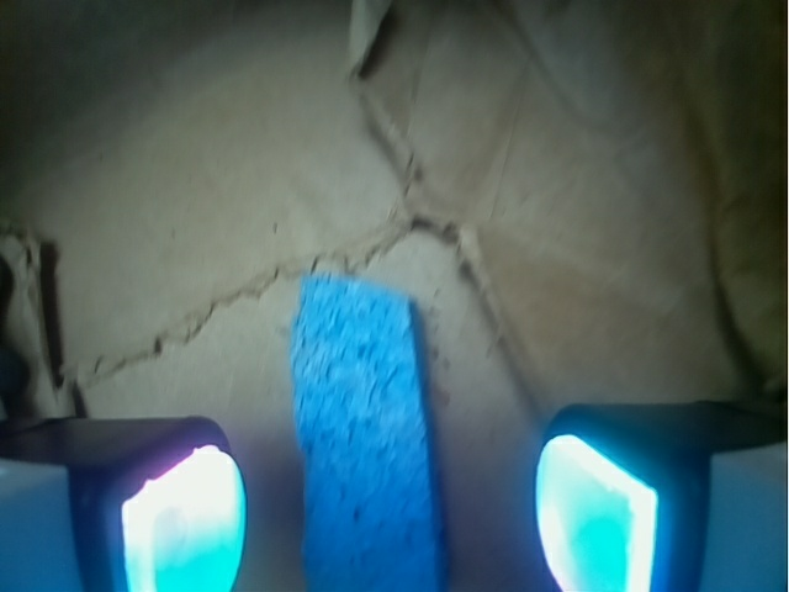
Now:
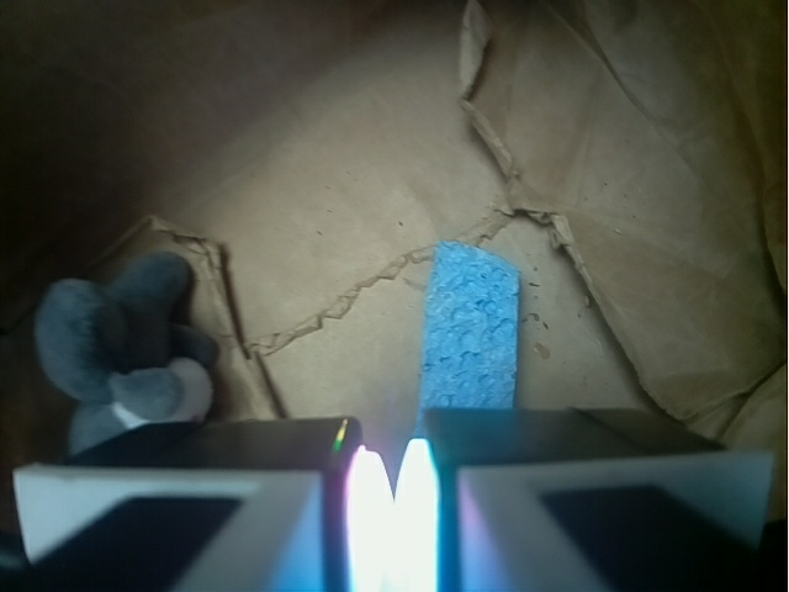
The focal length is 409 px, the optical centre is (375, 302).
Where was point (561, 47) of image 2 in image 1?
[483, 34]
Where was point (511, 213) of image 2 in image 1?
[409, 223]
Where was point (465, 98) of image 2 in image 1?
[355, 74]
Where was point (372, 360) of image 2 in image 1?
[222, 401]
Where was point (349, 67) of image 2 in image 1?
[232, 39]
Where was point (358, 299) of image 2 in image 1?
[211, 318]
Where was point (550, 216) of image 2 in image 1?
[455, 229]
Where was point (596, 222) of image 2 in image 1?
[512, 240]
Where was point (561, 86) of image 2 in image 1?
[479, 78]
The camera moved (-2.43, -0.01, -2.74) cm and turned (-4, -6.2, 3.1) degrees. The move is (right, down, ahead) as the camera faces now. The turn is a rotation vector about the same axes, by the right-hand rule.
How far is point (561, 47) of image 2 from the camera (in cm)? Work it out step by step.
In image 1: (483, 34)
Lens distortion: too large to triangulate
Depth ≈ 12.8 cm
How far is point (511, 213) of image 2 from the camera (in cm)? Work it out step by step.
In image 1: (409, 223)
Lens distortion: small
With the camera's turn undone = (409, 223) rotated by (4, 6.2, -3.1) degrees = (450, 189)
Parallax in x = 450 − 511 = -61 px
Pixels from centre = 450 − 375 = 75 px
Depth = (focal length × move right − pixels from centre × move ahead) ÷ parallax = (409 × (-2.43) − 75 × (-2.74)) ÷ (-61) = (-993.87 − (-205.5)) ÷ (-61) = -788.37 ÷ (-61) = 12.9 cm
